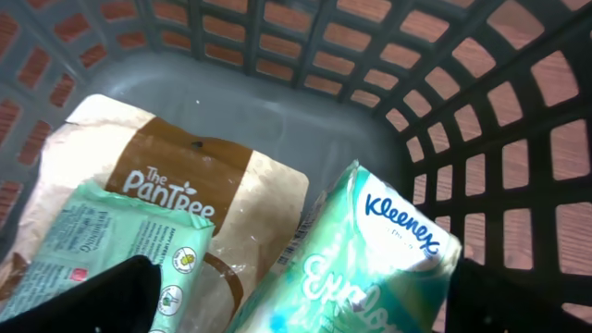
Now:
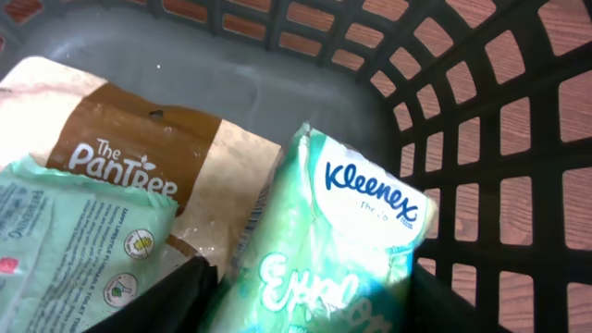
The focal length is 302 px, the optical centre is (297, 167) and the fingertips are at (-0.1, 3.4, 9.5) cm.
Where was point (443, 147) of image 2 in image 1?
[452, 179]
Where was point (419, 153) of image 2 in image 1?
[430, 183]
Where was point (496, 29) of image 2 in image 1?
[496, 79]
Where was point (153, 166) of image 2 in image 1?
[194, 190]
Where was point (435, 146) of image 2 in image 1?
[445, 175]
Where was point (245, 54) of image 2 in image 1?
[274, 92]
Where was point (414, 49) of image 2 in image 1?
[425, 92]
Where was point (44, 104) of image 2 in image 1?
[104, 136]
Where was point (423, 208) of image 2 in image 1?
[444, 245]
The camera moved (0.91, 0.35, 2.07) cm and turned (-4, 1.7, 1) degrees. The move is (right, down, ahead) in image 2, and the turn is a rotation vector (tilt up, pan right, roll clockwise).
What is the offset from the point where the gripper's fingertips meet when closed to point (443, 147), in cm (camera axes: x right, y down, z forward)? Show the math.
Match in image 1: (452, 179)
Lens distortion: small
Without the rotation = (452, 179) rotated by (4, -1.7, -1) degrees = (441, 155)
Shift in y = 155 - 147 = 8 px, too small to triangulate
Depth ~ 15.9 cm
Right of the camera = (x - centre x) * depth / focal length = (443 - 297) * 15.9 / 302 = 7.7 cm
Down from the camera = (y - centre y) * depth / focal length = (147 - 167) * 15.9 / 302 = -1.1 cm
From the fingertips = (right, down, depth) - fingertips = (7.7, -1.1, 15.9) - (-0.1, 3.4, 9.5) = (7.8, -4.5, 6.4) cm
Would the fingertips close on that exact spot? no
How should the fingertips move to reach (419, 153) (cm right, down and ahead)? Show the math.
Match in image 1: (430, 183)
Lens distortion: small
Without the rotation = (430, 183) rotated by (4, -1.7, -1) degrees = (419, 160)
Shift in y = 160 - 153 = 7 px, too small to triangulate
Depth ~ 17.6 cm
Right of the camera = (x - centre x) * depth / focal length = (419 - 297) * 17.6 / 302 = 7.1 cm
Down from the camera = (y - centre y) * depth / focal length = (153 - 167) * 17.6 / 302 = -0.8 cm
From the fingertips = (right, down, depth) - fingertips = (7.1, -0.8, 17.6) - (-0.1, 3.4, 9.5) = (7.2, -4.2, 8.1) cm
Would the fingertips close on that exact spot? no
